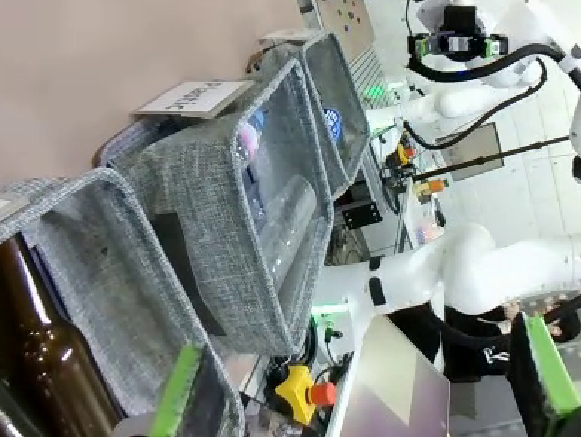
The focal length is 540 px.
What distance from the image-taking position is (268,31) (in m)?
0.87

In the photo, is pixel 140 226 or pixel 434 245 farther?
pixel 434 245

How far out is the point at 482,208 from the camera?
12.702 feet

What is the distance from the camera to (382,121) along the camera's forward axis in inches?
76.33

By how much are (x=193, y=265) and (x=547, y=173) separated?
369.4cm

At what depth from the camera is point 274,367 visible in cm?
89.7

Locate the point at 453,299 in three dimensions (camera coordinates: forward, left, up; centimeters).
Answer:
(94.2, -29.6, -14.9)

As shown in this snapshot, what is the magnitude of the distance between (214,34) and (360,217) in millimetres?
1568

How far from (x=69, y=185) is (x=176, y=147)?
13.7 centimetres

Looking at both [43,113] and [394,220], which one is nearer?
[43,113]

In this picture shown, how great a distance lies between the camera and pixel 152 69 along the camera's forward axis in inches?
20.66

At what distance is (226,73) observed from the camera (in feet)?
2.25

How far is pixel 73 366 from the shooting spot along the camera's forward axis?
29.4 centimetres

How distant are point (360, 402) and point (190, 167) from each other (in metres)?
0.83

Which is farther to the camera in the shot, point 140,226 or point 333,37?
point 333,37

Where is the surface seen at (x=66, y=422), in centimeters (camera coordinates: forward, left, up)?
(28.7, 13.5, -12.1)

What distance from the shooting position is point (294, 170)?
2.256ft

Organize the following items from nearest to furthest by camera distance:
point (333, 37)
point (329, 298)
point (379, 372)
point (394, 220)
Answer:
1. point (333, 37)
2. point (329, 298)
3. point (379, 372)
4. point (394, 220)

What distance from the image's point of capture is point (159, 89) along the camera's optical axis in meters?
0.53

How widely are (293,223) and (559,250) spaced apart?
20.15 inches

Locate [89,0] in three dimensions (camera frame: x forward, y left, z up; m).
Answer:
(0.446, 0.188, 0.198)

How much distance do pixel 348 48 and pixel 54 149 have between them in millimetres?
1895

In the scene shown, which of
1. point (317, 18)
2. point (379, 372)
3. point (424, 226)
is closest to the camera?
point (379, 372)
